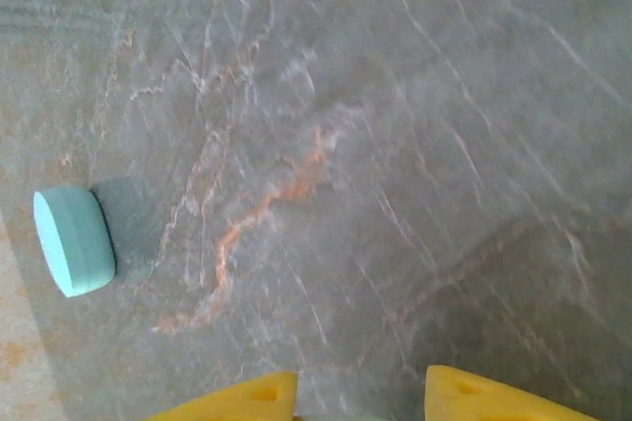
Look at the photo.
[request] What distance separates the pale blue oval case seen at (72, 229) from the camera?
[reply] 226 mm or so.
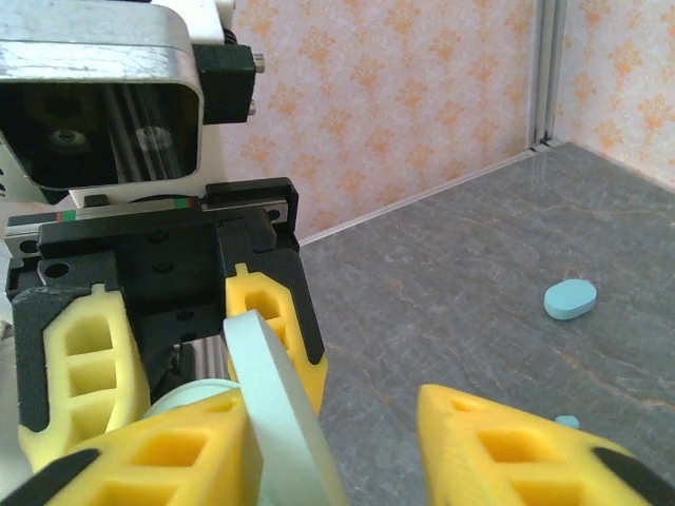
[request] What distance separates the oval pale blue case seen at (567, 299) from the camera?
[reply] 483 mm or so.
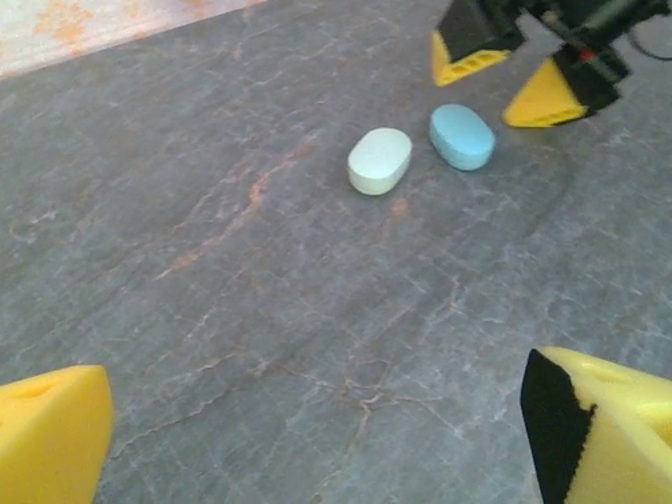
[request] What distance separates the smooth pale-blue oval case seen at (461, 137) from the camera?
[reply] 417 mm or so.
